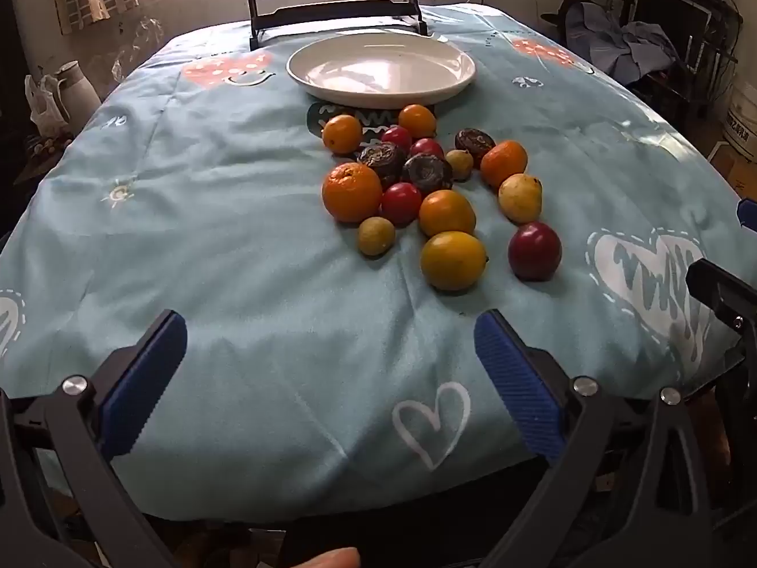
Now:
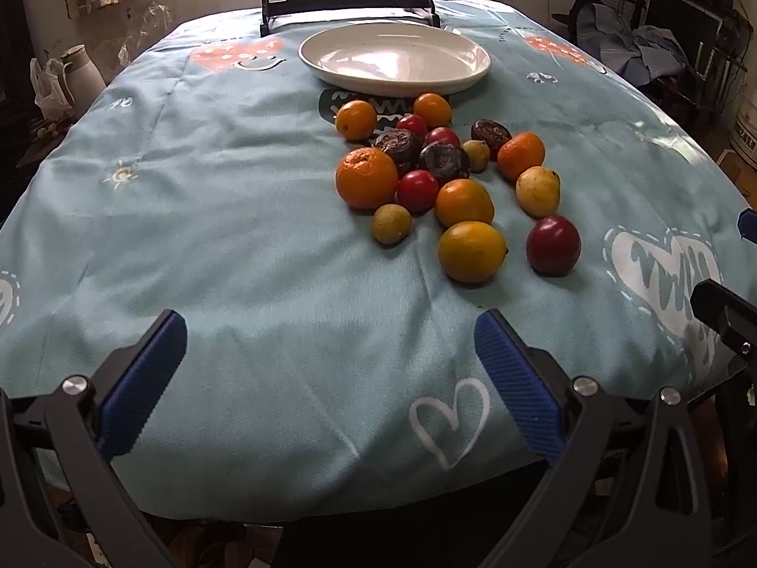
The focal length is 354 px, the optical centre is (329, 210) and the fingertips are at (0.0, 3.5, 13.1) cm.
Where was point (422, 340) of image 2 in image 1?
[404, 348]
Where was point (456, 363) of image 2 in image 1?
[437, 369]
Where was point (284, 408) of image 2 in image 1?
[275, 415]
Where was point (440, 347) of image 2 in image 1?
[421, 354]
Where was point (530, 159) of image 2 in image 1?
[512, 167]
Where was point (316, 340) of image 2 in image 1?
[304, 350]
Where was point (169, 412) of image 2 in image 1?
[167, 420]
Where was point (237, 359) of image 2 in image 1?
[230, 370]
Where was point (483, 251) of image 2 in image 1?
[464, 260]
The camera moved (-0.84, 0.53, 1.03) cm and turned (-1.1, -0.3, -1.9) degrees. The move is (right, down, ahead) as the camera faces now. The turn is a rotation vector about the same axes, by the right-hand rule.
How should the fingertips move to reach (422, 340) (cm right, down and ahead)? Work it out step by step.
Match in image 1: (404, 348)
Lens distortion: small
Corrected for the turn = (404, 348) rotated by (1.1, 0.3, 1.9) degrees = (401, 343)
Disparity in x = 401 − 422 = -21 px
Pixels from centre = 401 − 329 = 72 px
Depth = (focal length × move right − pixels from centre × move ahead) / disparity = (354 × (-0.84) − 72 × 1.03) / (-21) = (-297.36 − 74.16) / (-21) = -371.52 / (-21) = 17.7 cm
Right of the camera ≈ 5.0 cm
Down from the camera ≈ 7.0 cm
Offset = (right, down, depth) − fingertips = (5.0, 7.0, 17.7) − (0.0, 3.5, 13.1) = (5.0, 3.5, 4.6) cm
If I closed now, would that point be between the fingertips? no
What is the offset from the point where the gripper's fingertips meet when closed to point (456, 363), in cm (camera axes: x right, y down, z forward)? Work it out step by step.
Match in image 1: (437, 369)
Lens distortion: too large to triangulate
Depth by eye ≈ 15.5 cm
Right of the camera ≈ 6.3 cm
Down from the camera ≈ 7.6 cm
Offset = (right, down, depth) − fingertips = (6.3, 7.6, 15.5) − (0.0, 3.5, 13.1) = (6.3, 4.1, 2.4) cm
If I closed now, would that point be between the fingertips? no
